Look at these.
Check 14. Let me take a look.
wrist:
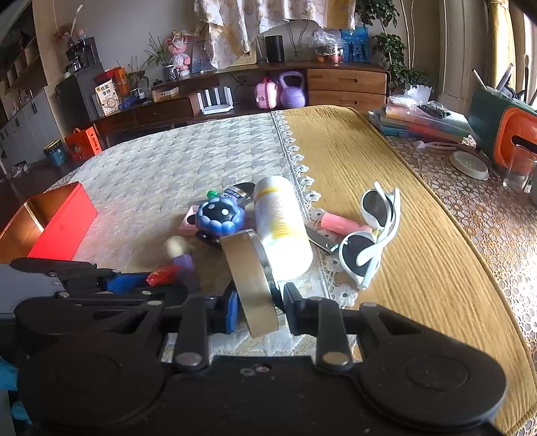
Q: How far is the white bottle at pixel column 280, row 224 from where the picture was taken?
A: 20.7 cm
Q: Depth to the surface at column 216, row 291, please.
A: 21.7 cm
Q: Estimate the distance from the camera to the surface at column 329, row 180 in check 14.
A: 32.6 cm
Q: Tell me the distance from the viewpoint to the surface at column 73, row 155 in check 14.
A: 201.9 cm
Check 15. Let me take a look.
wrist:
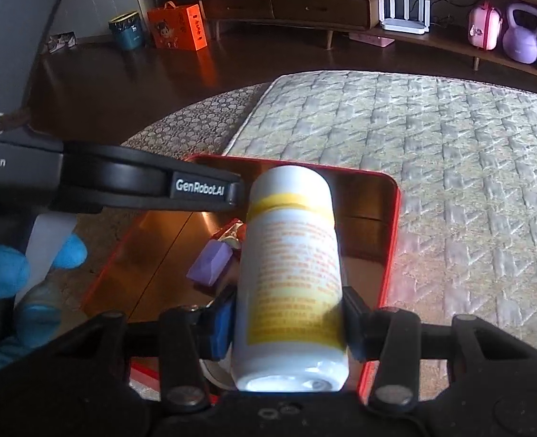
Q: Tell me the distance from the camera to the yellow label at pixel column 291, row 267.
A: 11.8 cm
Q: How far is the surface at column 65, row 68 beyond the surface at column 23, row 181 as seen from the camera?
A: 263.7 cm
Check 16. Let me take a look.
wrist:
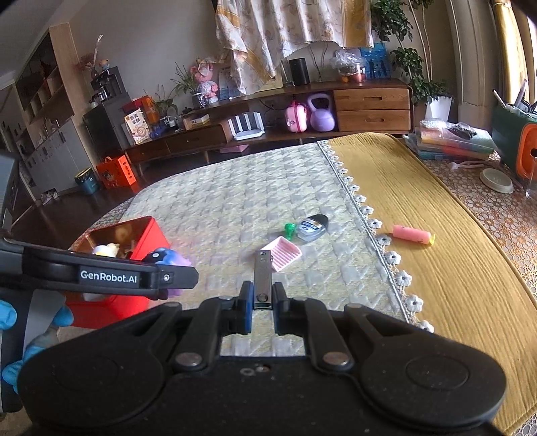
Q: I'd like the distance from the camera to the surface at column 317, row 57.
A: 151.9 cm
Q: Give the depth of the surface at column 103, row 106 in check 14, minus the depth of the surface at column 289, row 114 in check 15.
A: 132.9 cm
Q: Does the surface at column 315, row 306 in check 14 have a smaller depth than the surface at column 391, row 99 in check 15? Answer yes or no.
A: yes
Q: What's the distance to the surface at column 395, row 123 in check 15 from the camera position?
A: 39.4 cm
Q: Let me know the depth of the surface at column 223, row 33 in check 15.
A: 218.9 cm
